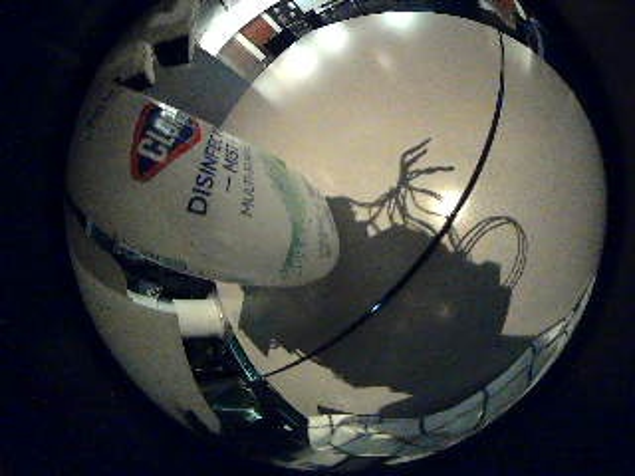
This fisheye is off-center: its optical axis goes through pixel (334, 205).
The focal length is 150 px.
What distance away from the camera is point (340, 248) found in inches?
4.53

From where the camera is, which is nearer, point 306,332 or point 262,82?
point 306,332

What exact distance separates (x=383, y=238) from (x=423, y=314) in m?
0.063

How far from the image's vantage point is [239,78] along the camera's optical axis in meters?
1.104

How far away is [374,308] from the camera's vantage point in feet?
0.317

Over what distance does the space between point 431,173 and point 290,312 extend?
172 mm

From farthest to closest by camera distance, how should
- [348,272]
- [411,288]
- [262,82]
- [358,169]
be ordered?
[262,82] > [358,169] > [348,272] > [411,288]

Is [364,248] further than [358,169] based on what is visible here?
No

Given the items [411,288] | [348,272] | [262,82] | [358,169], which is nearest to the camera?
[411,288]

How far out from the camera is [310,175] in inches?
6.06

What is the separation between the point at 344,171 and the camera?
13.6 centimetres

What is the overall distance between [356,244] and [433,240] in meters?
0.056

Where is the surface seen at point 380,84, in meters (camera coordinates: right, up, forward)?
(0.054, 0.141, 0.150)

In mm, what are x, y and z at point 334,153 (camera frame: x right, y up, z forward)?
(-2, 47, 148)

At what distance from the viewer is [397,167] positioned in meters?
0.113

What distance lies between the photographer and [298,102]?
22.0cm

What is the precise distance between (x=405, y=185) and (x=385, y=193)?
16 millimetres

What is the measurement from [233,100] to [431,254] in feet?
6.654

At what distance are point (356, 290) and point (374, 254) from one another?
0.100 ft

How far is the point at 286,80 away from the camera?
0.293 m

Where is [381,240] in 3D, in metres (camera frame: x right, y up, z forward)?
(0.033, -0.030, 0.103)

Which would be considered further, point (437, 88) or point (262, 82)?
point (262, 82)

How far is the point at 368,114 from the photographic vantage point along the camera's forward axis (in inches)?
5.65
